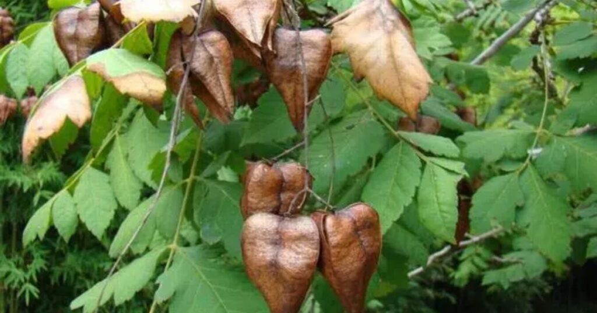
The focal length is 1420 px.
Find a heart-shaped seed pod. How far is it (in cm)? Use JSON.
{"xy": [261, 189], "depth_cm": 65.4}
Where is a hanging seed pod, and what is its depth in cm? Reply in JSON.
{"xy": [293, 68], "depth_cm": 63.9}
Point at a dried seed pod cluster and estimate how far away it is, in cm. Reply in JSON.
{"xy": [304, 240], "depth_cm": 60.2}
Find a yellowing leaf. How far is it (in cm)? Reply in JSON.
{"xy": [56, 113], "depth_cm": 61.6}
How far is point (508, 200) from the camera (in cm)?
95.9
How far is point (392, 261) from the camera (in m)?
0.945
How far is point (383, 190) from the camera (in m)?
0.814
